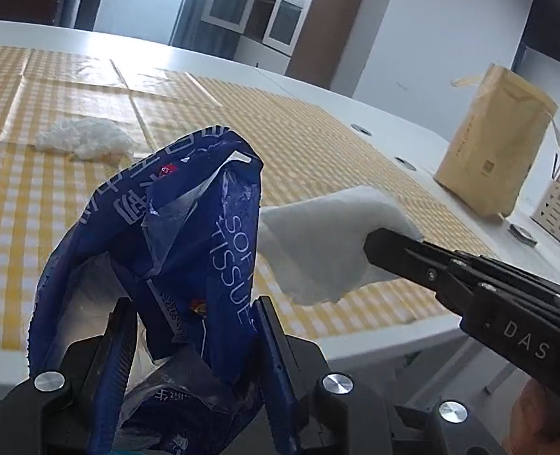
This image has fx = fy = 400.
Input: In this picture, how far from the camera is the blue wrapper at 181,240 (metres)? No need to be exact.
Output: It's about 0.10 metres away.
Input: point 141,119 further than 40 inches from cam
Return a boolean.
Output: false
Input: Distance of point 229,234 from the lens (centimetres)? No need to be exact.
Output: 10 centimetres.
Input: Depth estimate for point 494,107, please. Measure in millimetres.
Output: Roughly 735 millimetres from the viewpoint.
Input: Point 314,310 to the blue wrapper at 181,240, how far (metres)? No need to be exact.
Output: Estimated: 0.24 metres.
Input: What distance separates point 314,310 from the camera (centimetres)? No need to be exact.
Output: 32 centimetres, roughly.
